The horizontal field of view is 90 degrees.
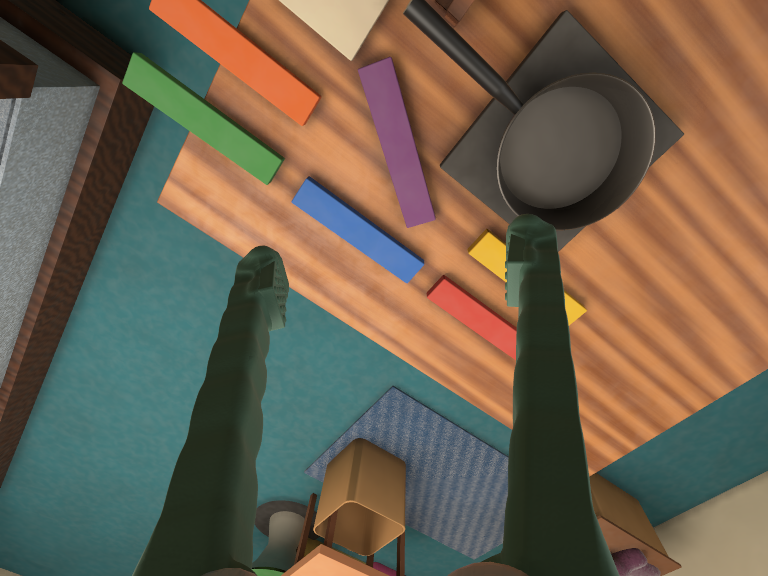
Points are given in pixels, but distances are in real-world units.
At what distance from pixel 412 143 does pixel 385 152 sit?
0.04 m

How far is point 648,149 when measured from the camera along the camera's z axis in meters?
0.46

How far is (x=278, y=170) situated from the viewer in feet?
1.87

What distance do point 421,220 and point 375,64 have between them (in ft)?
0.69

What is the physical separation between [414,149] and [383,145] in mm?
43

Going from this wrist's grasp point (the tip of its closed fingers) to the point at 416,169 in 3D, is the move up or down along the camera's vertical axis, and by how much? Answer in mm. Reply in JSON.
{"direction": "up", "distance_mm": 151}

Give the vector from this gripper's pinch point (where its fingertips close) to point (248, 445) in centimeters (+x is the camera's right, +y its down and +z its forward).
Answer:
(-3.4, 4.9, -8.7)

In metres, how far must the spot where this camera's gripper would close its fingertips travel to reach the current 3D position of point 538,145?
0.42

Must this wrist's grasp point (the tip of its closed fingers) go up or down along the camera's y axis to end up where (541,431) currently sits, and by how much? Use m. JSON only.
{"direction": "down", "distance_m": 0.040}

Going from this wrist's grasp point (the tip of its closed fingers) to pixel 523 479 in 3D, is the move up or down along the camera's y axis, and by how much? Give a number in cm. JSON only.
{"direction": "down", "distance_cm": 4.5}

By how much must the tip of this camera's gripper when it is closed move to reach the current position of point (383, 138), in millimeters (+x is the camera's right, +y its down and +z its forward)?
(-5, -188, 350)

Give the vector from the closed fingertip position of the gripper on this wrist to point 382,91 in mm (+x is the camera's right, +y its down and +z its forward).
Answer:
(-6, -238, 324)

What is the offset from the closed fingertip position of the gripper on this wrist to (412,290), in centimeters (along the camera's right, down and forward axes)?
(4.4, 1.9, 47.8)

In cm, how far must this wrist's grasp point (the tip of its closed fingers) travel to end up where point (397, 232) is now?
43.7

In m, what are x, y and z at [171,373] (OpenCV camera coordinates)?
(-1.013, 0.408, 1.844)

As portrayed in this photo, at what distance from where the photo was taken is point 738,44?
0.47 metres

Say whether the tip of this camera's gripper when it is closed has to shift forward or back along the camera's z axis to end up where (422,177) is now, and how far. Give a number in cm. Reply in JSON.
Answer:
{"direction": "forward", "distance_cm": 37.2}

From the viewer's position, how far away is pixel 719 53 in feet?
1.55

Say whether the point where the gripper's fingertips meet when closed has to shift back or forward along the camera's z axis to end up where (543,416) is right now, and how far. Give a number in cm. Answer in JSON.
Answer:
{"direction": "back", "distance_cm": 10.0}

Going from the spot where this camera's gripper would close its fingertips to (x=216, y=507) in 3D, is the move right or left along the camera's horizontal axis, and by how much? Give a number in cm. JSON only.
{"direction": "left", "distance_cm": 3.2}
